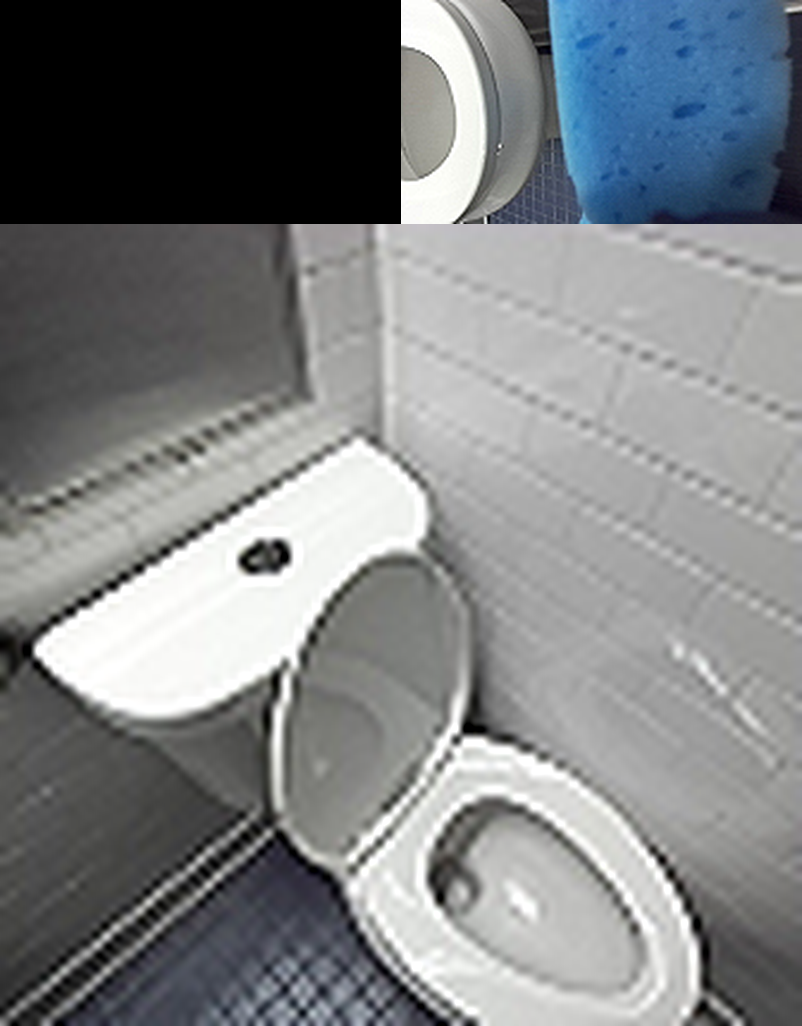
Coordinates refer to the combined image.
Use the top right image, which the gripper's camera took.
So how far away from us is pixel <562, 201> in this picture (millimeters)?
Its depth is about 754 mm.
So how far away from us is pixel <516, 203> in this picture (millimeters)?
Its depth is about 886 mm.
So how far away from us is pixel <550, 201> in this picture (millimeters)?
Its depth is about 784 mm.
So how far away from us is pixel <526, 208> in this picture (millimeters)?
Its depth is about 863 mm.
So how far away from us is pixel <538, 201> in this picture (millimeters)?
Its depth is about 821 mm.
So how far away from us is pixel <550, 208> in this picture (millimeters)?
Its depth is about 789 mm.
